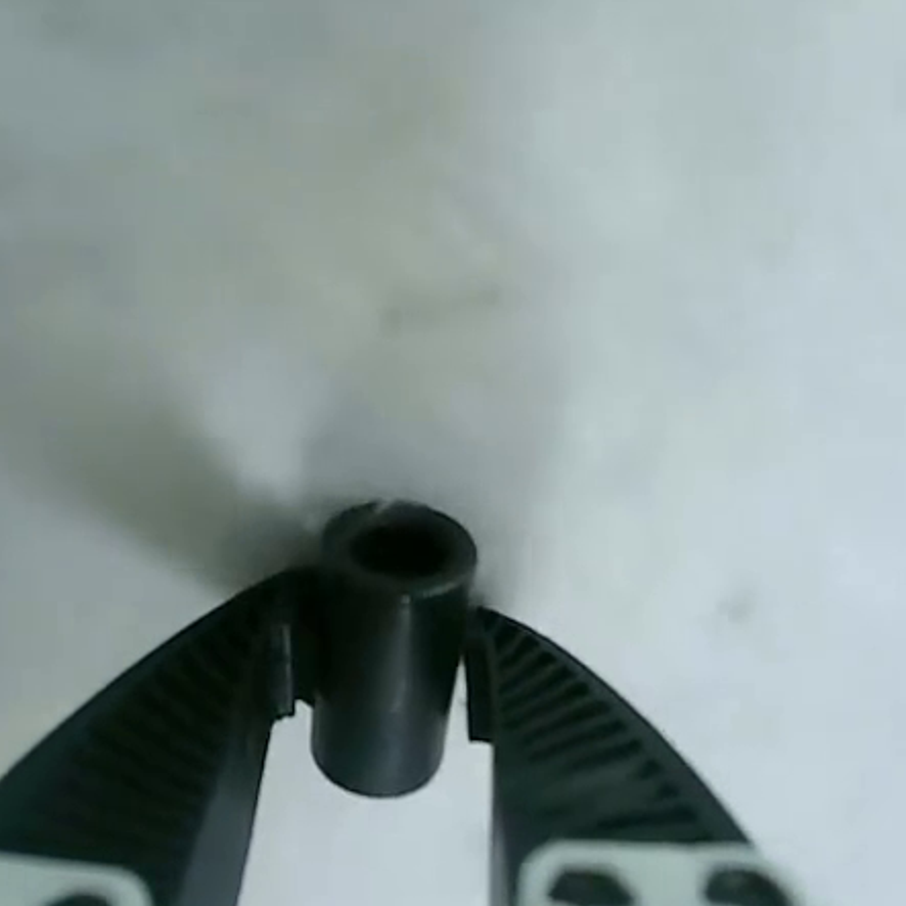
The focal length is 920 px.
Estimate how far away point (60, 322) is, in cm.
12.4
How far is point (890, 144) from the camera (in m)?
0.109
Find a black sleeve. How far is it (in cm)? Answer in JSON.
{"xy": [393, 655], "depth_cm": 12.4}
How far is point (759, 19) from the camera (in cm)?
10.3
